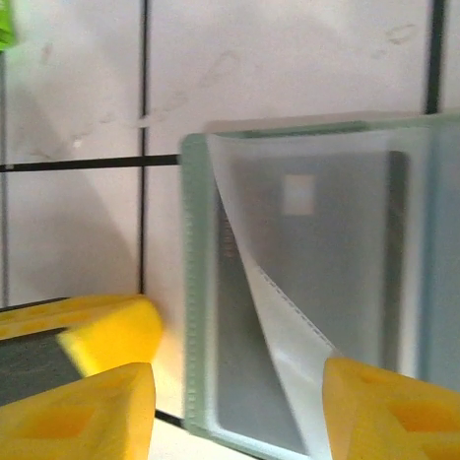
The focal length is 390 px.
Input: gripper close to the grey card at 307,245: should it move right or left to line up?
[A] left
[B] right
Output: B
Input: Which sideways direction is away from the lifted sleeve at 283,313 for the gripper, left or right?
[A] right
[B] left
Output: B
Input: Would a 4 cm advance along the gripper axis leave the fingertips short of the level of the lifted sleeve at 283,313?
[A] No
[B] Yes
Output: A
